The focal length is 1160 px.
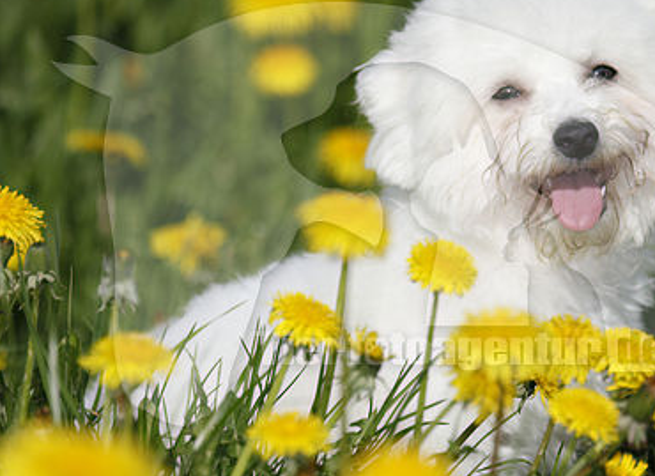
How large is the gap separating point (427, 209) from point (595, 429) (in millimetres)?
646

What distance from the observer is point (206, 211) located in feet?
9.82

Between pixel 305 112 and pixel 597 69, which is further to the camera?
pixel 305 112

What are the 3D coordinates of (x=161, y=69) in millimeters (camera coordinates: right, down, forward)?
(-454, -463, 3231)

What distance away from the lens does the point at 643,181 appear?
2.26 meters

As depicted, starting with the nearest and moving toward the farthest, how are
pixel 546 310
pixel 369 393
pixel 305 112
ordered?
1. pixel 369 393
2. pixel 546 310
3. pixel 305 112

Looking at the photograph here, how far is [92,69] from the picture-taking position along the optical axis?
2.55m

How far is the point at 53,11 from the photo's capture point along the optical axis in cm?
464

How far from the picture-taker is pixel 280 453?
5.70ft

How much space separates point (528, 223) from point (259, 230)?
815 mm

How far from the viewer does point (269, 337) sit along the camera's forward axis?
2034mm

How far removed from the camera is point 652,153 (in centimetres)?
226

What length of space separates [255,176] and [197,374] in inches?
60.1

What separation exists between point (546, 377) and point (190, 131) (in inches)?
90.2

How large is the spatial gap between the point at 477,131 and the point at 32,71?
2.35 meters

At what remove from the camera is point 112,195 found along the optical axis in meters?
2.25

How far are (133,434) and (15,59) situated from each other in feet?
8.60

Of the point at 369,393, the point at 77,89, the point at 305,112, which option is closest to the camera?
the point at 369,393

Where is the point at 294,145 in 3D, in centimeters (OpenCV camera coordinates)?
(-6, -18, 227)

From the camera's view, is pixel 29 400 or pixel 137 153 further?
pixel 137 153

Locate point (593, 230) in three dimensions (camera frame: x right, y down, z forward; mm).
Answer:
(527, -14, 2279)

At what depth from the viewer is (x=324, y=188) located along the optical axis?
219 cm

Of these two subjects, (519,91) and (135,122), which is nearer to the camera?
(519,91)
